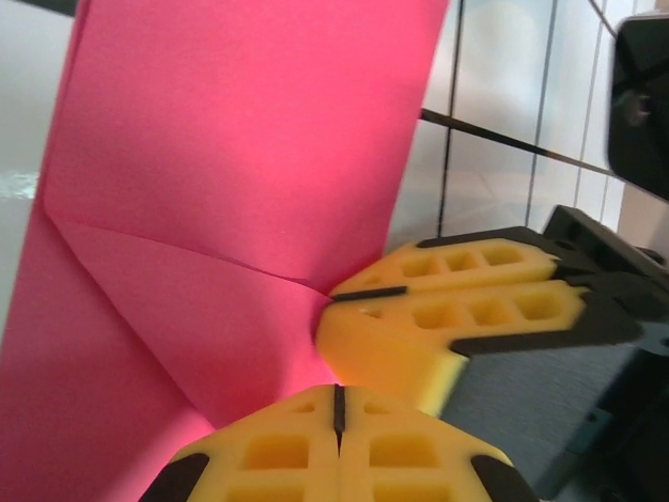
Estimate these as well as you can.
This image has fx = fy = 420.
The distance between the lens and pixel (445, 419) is 0.094 metres.
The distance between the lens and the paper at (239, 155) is 0.095 metres.
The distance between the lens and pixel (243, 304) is 0.100 metres.
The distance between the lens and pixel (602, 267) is 0.123 metres.
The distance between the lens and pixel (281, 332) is 0.110 metres.
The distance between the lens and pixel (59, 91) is 0.068 metres.
